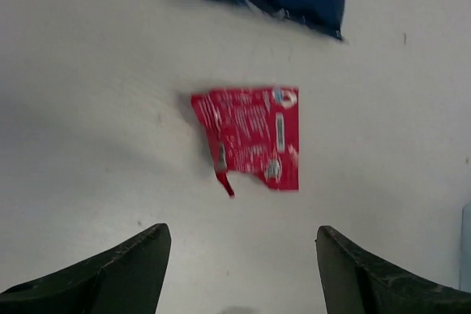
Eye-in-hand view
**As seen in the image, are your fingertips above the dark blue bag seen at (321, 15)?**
No

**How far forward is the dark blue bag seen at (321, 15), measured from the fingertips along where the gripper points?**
6.8 inches

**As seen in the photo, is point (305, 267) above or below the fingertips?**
Below

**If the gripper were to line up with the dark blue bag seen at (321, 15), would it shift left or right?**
Right

